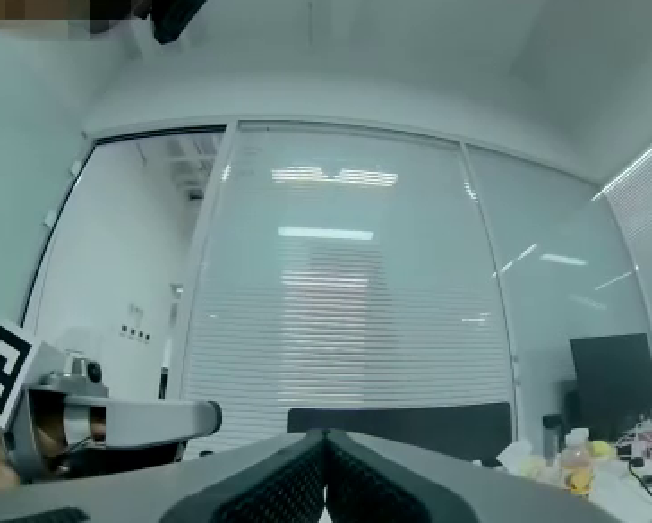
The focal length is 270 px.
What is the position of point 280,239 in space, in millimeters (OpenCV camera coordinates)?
(-183, -92, 1083)

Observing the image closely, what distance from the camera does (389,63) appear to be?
1.837m

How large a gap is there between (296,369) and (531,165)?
190.4 centimetres

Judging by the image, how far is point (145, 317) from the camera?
6.535 ft

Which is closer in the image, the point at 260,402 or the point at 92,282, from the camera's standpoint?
the point at 260,402

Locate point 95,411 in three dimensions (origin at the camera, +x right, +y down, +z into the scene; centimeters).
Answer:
(-14.9, 9.1, 12.5)

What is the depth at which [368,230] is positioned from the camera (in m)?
1.141

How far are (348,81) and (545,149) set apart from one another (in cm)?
147.7

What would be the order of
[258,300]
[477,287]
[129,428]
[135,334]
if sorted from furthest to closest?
[135,334], [477,287], [258,300], [129,428]

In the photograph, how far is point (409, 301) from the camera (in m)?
1.004

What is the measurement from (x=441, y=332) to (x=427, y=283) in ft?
0.662

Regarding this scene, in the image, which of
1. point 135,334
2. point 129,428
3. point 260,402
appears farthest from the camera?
point 135,334

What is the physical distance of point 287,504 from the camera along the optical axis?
6.4 centimetres

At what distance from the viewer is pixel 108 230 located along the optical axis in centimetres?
156.8

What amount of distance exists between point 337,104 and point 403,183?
2.163ft

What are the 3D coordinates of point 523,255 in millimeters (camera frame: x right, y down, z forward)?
(978, -54, 1175)

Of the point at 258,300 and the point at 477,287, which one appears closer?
the point at 258,300

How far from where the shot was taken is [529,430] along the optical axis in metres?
0.794

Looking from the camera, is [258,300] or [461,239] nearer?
[258,300]

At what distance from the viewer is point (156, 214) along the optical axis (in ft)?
6.983

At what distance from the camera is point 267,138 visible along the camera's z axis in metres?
1.367

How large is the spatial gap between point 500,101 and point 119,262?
3.186m

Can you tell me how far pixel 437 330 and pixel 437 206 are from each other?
60.6cm
